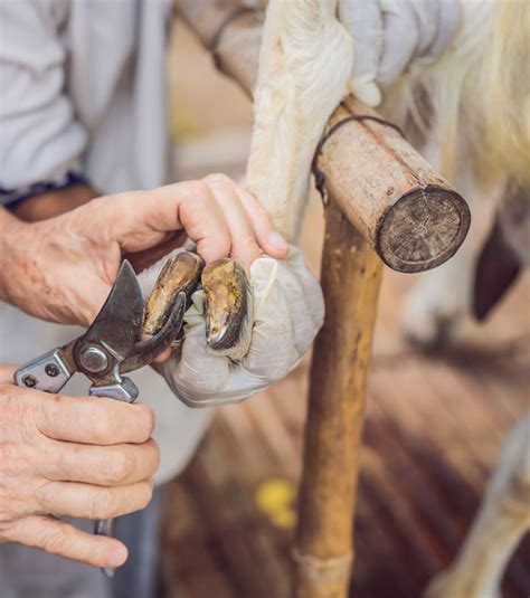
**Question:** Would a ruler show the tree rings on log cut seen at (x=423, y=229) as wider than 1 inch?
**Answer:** yes

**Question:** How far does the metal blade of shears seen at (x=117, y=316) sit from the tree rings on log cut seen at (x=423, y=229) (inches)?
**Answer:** 8.1 inches

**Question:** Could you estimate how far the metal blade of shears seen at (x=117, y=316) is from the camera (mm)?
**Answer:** 868 millimeters

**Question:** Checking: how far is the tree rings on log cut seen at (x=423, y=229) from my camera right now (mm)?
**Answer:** 834 millimeters

